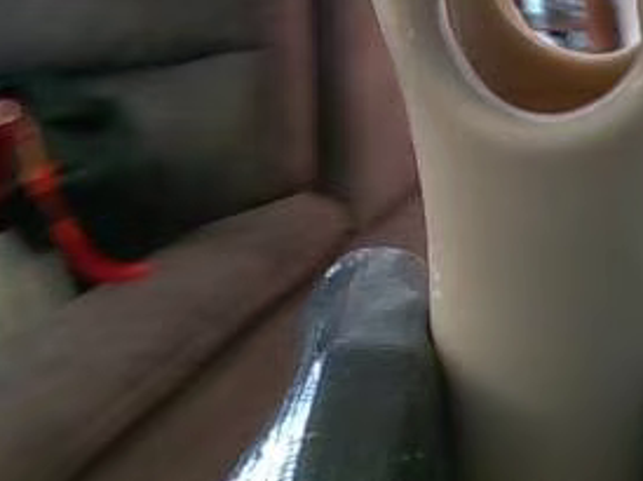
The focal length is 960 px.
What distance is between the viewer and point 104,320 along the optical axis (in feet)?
2.947

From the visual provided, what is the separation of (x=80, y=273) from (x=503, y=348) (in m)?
0.926

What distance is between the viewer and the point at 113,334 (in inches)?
34.64

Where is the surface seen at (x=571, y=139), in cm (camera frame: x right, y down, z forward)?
(1.7, -0.7, 6.2)

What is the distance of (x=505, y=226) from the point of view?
6.7 centimetres

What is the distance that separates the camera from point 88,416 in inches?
32.52

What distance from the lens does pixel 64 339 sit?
883mm

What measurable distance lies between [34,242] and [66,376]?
0.859 feet

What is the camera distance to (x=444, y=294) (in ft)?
0.245

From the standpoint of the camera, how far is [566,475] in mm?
75

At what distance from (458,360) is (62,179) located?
0.938m

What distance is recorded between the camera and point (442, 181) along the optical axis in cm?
7.1

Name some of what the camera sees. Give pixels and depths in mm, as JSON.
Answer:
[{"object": "broom handle", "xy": [571, 160], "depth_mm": 62}]

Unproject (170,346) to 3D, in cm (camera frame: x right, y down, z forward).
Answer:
(-13.2, 9.5, 88.2)

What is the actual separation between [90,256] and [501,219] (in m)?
0.908
